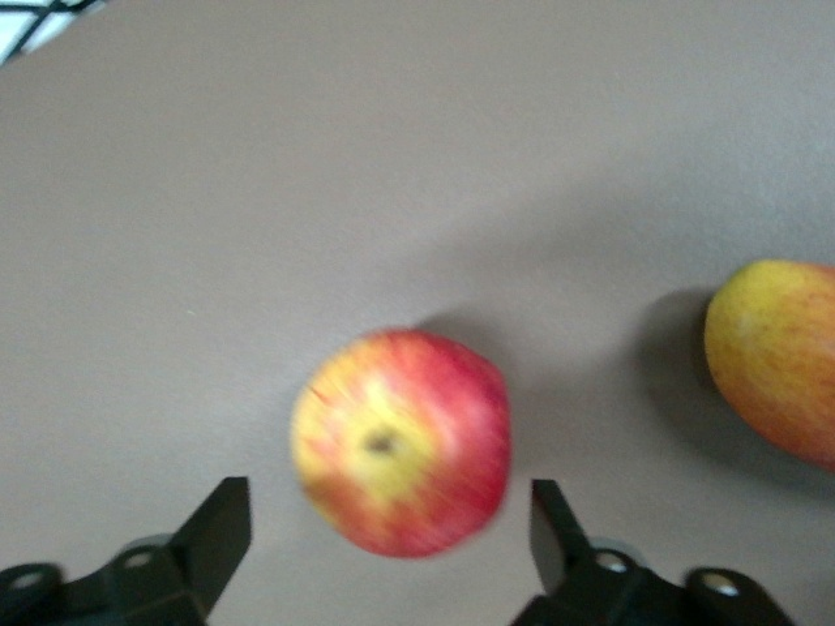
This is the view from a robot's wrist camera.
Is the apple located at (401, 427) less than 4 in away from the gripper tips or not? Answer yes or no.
yes

